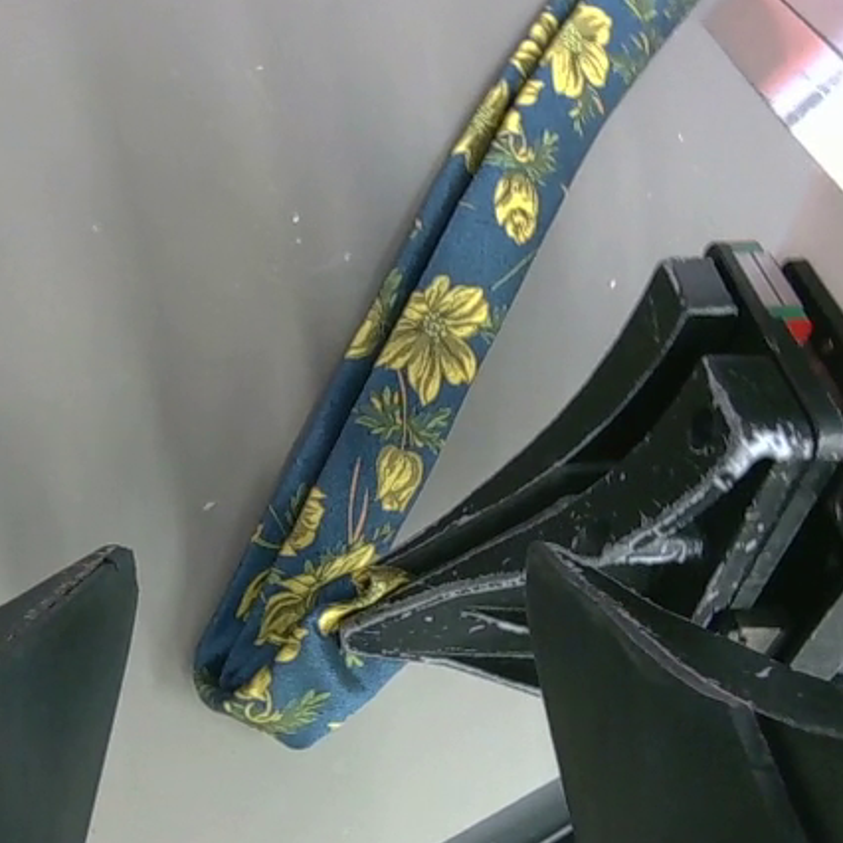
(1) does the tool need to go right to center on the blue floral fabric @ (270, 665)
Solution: no
